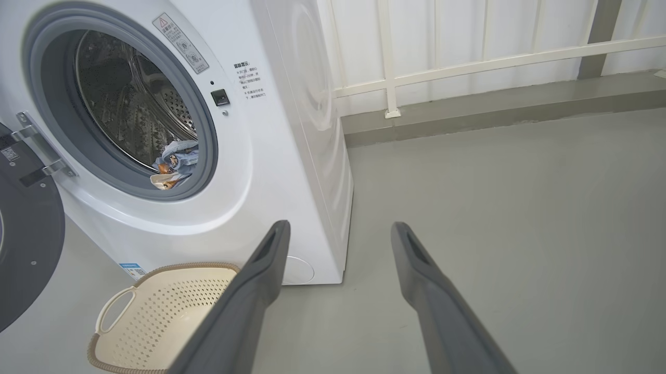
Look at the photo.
how far between pixel (167, 342) and the white railing @ (470, 68)
Roughly is fine.

125 centimetres.

Q: distance between pixel (556, 176) and pixel (118, 54)? Roughly is fine.

108 centimetres.

Does pixel (167, 342) appear closer to the camera than the white railing @ (470, 68) in this picture?

Yes.

Guess how far pixel (287, 187) is from the lens. Roughly is fine.

40 centimetres.

camera to pixel (162, 68) distance pls
Roughly is fine.

33 centimetres.

Determine whether pixel (556, 176) is positioned farther from the camera than pixel (317, 34).

Yes.

Does pixel (439, 207) fall at a range of less than 90 centimetres from the camera?

Yes.

Estimate the distance from the camera to pixel (118, 54). Roughly is fine.

50 centimetres.

